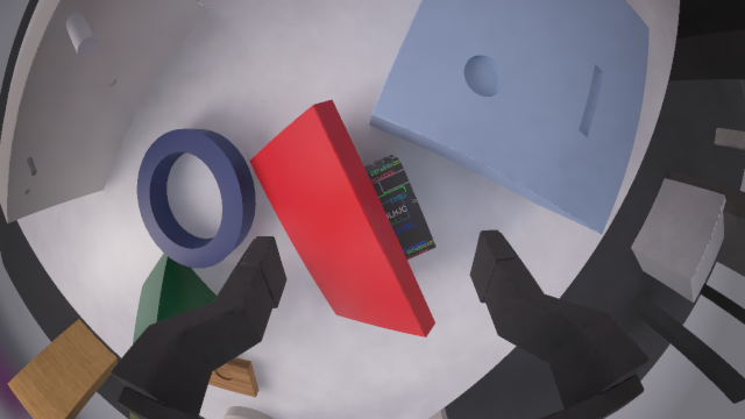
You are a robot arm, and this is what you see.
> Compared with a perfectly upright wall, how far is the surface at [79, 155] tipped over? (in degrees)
0 degrees
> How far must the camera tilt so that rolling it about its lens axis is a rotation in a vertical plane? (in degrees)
75 degrees
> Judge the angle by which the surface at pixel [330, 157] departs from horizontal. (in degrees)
42 degrees
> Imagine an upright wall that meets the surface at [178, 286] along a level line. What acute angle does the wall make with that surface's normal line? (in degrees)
90 degrees
